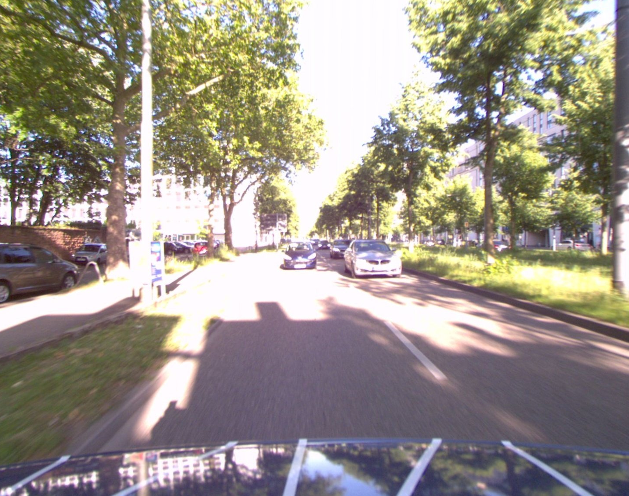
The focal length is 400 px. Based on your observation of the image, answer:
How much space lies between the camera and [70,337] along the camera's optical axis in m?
5.89

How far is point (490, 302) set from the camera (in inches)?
378

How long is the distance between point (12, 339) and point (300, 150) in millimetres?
21077

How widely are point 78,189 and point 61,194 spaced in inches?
90.6

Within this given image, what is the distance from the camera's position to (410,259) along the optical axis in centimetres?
1961

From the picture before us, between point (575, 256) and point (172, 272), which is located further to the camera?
point (575, 256)

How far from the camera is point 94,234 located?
3283 centimetres

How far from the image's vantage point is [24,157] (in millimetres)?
25020

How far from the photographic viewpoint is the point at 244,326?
7606 mm

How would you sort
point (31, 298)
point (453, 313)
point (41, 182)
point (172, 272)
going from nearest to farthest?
point (453, 313)
point (31, 298)
point (172, 272)
point (41, 182)

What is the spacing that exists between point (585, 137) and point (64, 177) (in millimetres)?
33608

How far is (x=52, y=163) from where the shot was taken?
80.4 feet

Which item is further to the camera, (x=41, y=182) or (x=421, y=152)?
(x=41, y=182)

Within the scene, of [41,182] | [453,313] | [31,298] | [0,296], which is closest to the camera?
[453,313]

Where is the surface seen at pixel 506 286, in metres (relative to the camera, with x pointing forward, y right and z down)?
(10.26, 4.86, 0.96)

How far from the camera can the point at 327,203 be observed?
52.6 metres

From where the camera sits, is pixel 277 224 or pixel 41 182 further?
pixel 277 224

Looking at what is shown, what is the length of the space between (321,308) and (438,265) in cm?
937

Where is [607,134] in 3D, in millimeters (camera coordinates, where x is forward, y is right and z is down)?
(21612, 15679, -6079)

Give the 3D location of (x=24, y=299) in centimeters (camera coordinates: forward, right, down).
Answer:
(1203, -901, 158)

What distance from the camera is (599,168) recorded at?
2542 centimetres

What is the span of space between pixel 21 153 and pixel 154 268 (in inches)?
936

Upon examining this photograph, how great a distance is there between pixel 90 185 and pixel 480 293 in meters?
26.7
